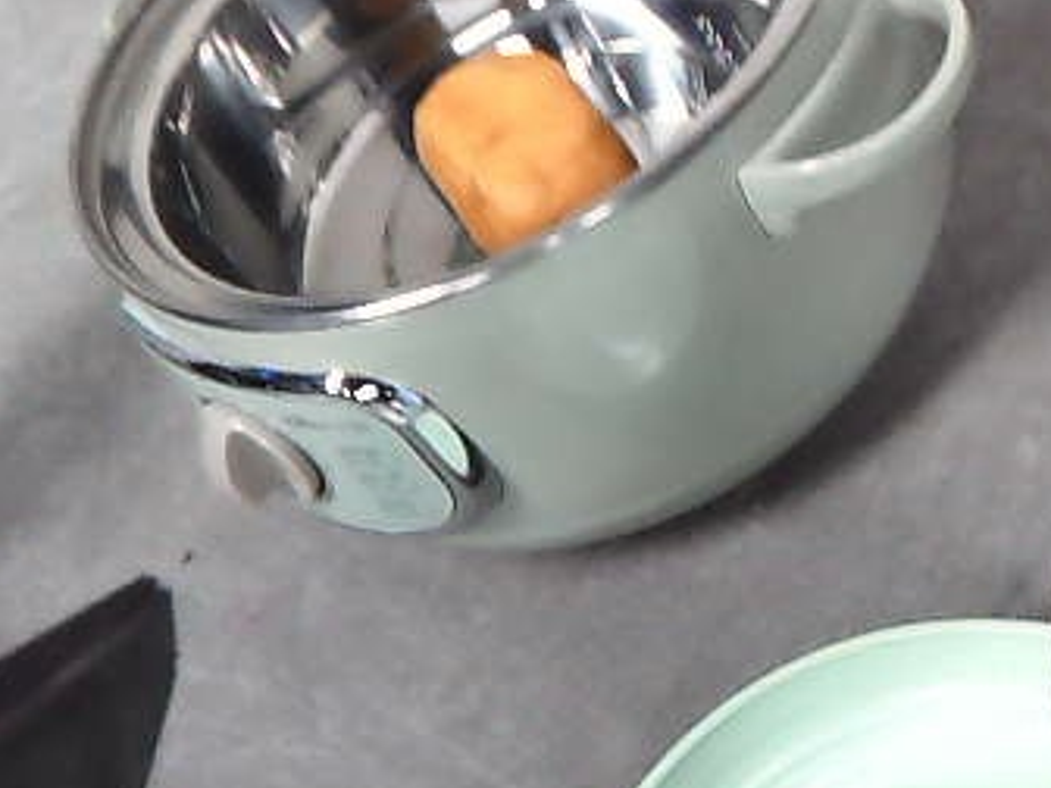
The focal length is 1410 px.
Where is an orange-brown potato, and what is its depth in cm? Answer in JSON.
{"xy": [517, 145], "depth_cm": 40.3}
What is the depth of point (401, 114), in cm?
49.5
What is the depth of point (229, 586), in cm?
47.0
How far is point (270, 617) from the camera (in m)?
0.45
